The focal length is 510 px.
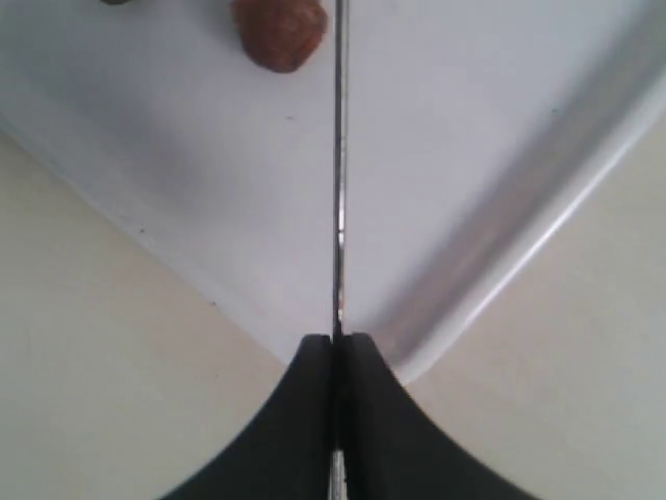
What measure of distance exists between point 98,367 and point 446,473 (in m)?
0.153

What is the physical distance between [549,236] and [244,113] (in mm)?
98

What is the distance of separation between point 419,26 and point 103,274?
0.426ft

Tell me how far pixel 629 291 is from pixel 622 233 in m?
0.017

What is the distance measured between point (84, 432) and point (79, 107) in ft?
0.379

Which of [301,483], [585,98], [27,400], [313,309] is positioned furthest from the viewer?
[27,400]

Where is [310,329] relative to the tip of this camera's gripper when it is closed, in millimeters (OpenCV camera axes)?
(-8, -1, 47)

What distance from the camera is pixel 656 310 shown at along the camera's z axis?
0.482 feet

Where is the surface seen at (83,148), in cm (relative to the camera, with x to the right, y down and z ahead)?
(-8.2, -2.7, 17.1)

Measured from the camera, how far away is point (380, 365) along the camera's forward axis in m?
0.100

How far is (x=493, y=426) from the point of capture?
161mm

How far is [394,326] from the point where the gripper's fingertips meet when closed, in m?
0.045

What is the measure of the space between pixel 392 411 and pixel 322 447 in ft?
0.048

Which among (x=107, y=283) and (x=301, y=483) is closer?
(x=301, y=483)

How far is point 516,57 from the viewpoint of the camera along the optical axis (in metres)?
0.143

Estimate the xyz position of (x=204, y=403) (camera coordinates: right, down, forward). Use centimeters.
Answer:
(-4.3, 6.0, 17.7)

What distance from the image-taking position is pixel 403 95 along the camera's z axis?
0.150 m

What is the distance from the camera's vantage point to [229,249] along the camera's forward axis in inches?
6.59

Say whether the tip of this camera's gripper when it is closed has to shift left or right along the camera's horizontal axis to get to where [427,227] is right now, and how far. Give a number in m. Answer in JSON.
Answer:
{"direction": "right", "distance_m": 0.027}

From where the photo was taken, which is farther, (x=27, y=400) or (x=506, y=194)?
(x=27, y=400)

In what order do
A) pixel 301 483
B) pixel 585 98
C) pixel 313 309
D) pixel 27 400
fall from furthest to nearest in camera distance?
1. pixel 27 400
2. pixel 313 309
3. pixel 585 98
4. pixel 301 483

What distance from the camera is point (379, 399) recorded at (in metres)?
0.087

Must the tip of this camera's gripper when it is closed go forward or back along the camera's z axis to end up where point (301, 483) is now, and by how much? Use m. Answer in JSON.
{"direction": "back", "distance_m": 0.057}

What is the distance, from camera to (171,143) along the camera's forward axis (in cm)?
16.5

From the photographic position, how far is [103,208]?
17.3 centimetres

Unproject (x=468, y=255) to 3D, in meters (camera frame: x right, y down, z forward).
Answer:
(0.041, 0.008, 0.152)

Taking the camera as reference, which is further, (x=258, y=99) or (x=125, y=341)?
(x=125, y=341)
